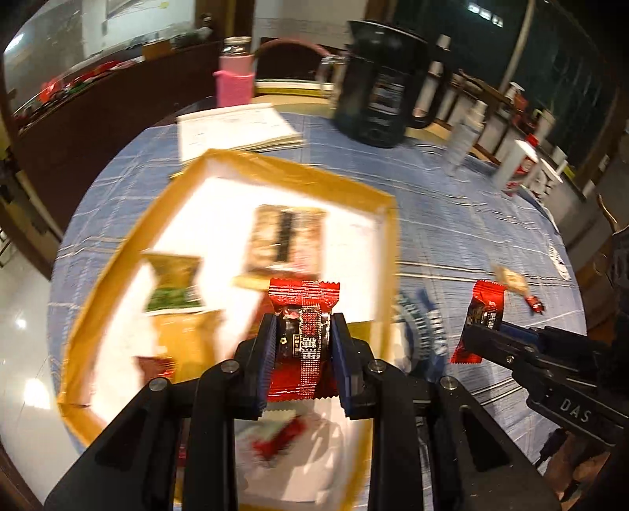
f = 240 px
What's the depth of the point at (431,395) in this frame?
Approximately 6.5 centimeters
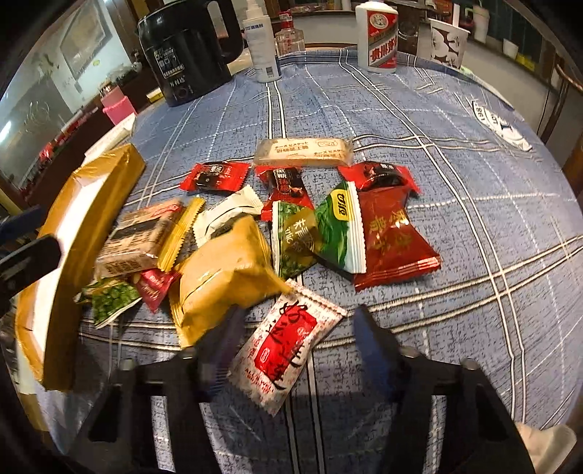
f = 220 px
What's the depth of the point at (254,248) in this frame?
Approximately 12.4 centimeters
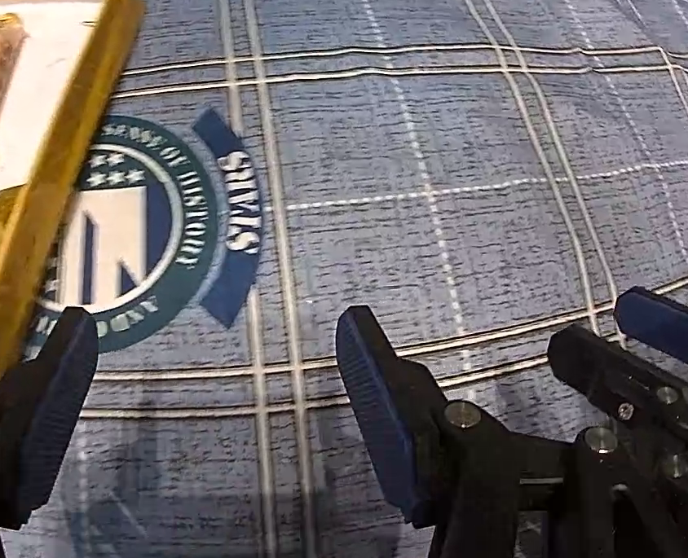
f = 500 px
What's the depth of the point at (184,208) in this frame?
Approximately 21.3 centimeters
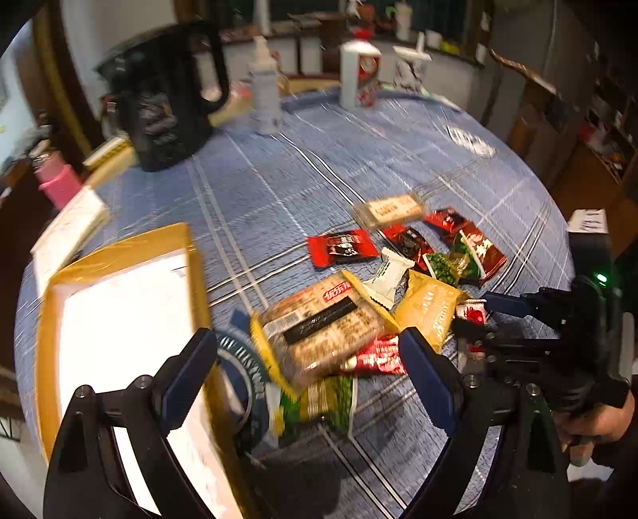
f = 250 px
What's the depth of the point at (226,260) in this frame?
Approximately 23.5 centimeters
